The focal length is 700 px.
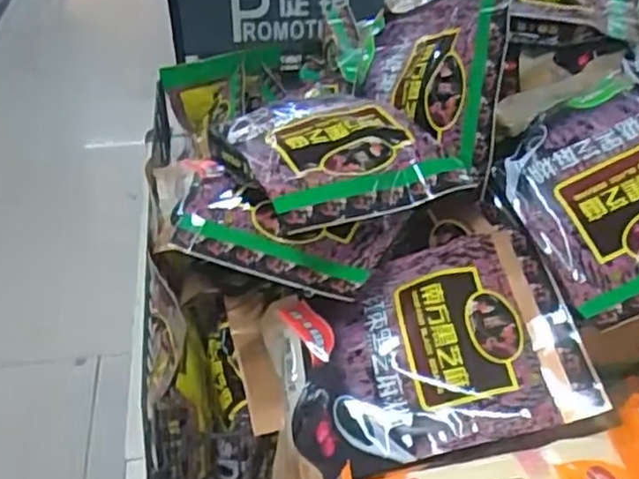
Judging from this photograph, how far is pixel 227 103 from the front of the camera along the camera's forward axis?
53.40 inches

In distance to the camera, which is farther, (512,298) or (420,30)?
(420,30)

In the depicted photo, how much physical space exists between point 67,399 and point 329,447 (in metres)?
1.596

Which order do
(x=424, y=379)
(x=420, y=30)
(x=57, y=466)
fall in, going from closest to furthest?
(x=424, y=379), (x=420, y=30), (x=57, y=466)

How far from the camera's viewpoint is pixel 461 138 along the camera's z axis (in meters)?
0.783

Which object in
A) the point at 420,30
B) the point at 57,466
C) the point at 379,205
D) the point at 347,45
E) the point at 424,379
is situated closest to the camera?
the point at 424,379

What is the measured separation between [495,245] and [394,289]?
0.118 m

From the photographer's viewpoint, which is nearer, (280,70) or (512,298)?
(512,298)

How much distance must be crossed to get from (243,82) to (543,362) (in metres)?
0.876

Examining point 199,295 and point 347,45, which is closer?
point 199,295

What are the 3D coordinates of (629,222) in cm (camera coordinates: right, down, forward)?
(30.9, -1.7, 68.2)

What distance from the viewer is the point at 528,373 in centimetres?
65.0

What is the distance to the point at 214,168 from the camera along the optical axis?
93.8cm

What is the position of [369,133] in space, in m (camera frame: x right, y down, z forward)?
(0.056, -0.117, 0.776)

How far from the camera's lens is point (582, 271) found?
66.4 centimetres

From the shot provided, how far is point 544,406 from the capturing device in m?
0.627

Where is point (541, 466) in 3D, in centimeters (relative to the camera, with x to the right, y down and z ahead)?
(17.9, 18.2, 54.9)

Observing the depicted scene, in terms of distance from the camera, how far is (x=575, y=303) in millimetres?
661

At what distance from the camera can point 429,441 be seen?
639 mm

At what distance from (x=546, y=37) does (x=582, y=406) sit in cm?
47.1

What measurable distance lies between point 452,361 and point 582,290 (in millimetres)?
143

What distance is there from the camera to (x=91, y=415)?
205.5 cm

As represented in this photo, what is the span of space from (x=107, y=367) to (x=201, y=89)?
1.008 m
